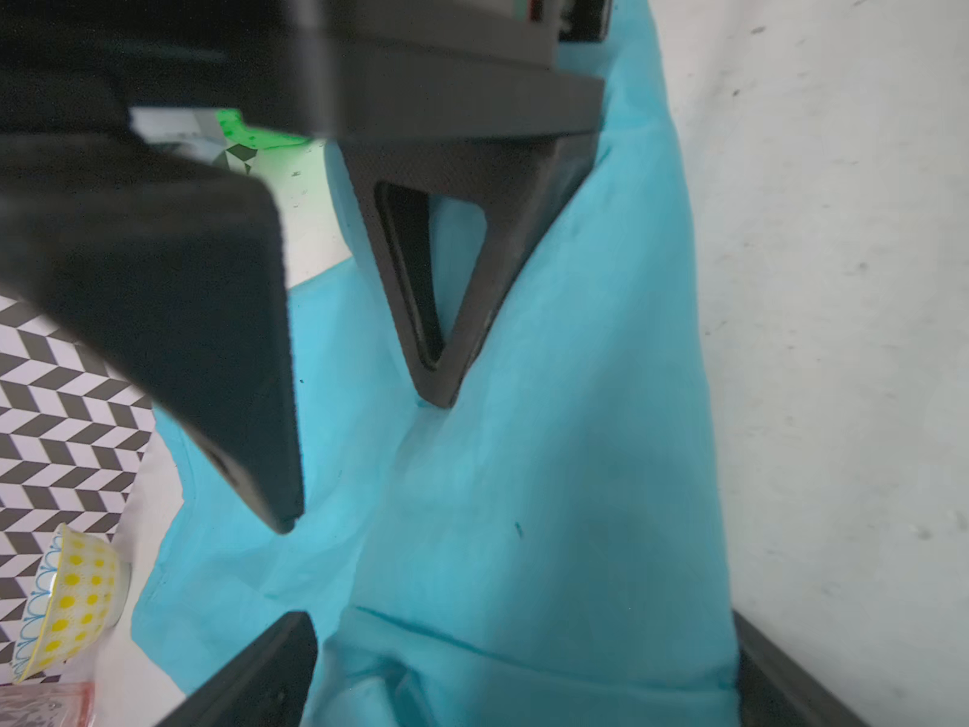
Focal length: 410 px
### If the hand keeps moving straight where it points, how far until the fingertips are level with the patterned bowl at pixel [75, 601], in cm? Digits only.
15.8

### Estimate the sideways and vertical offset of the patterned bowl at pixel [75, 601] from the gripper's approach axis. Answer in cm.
33.0 to the left and 21.4 down

